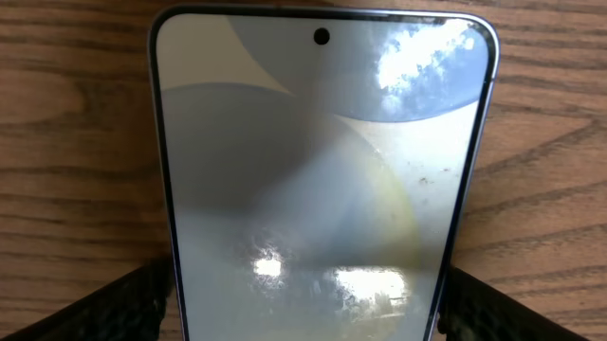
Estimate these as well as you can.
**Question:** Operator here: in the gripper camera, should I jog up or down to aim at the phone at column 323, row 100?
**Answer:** up

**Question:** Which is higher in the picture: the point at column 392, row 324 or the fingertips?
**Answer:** the fingertips

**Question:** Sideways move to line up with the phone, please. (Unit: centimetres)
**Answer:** 0.5 right

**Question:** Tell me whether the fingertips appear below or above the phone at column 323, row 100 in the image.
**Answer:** below

